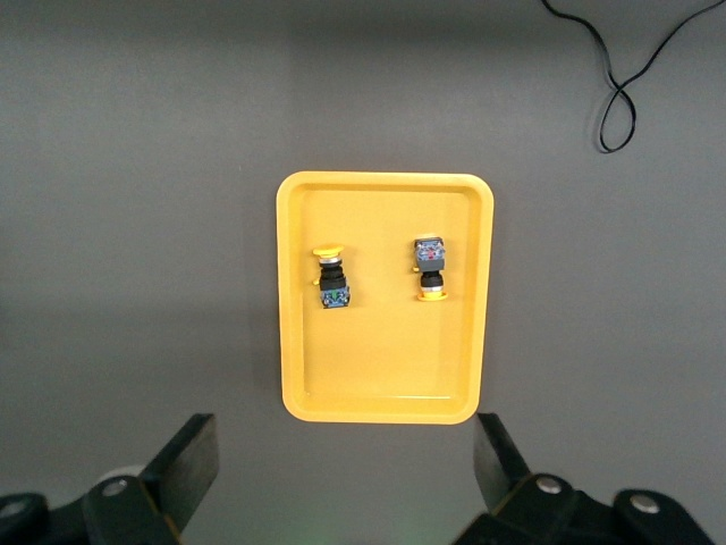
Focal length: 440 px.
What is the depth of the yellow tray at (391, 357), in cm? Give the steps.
Actual size ≈ 33.2 cm
Edges: (380, 421), (385, 172)
Size in the image = √((385 − 380)² + (421 − 172)²) = 249 px
Depth = focal length × actual size / size in the image = 440 × 33.2 / 249 = 58.7 cm
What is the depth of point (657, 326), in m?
0.59
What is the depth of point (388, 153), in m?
0.55
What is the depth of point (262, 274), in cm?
58.8
